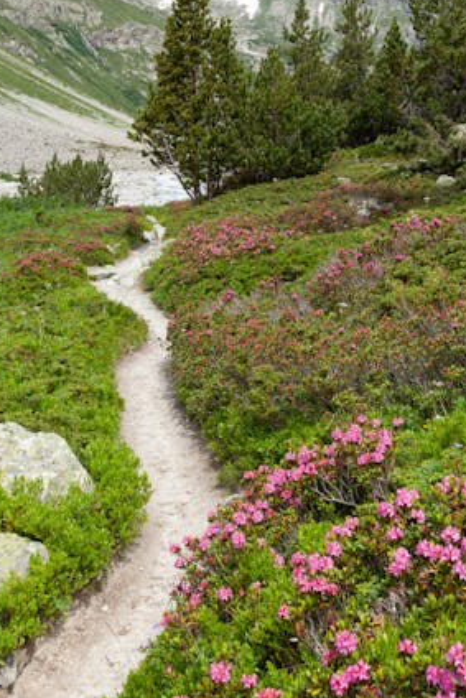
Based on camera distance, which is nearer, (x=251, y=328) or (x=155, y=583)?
(x=155, y=583)

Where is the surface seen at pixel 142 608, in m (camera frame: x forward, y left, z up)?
(8.56, 1.21, -3.44)

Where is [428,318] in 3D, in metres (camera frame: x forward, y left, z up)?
(10.39, -3.53, 0.58)

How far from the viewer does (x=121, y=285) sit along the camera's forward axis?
2265 centimetres

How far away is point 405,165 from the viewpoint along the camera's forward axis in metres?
30.7

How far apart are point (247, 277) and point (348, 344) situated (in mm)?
7945

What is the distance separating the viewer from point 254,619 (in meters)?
6.14

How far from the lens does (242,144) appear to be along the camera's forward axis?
113 ft

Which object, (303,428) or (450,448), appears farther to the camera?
(303,428)

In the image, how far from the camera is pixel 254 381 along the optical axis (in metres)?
11.3

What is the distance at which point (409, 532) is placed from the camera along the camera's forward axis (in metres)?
5.54

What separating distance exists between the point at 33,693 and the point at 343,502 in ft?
13.8

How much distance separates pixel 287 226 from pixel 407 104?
58.2 feet

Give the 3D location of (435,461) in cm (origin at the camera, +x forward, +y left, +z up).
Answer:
(679, -231, -124)

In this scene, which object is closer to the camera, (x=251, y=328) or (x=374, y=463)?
(x=374, y=463)

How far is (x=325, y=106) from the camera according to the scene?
38423mm

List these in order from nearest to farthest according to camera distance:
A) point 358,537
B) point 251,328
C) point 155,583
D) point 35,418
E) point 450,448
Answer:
point 358,537, point 450,448, point 155,583, point 35,418, point 251,328

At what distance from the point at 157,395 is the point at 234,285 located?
528 centimetres

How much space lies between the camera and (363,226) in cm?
2196

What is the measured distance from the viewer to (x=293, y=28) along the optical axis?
52704 mm

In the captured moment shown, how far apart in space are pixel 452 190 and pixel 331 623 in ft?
72.2

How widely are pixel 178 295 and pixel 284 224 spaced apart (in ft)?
19.6

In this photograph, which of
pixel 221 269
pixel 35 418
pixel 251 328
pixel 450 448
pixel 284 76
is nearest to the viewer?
pixel 450 448
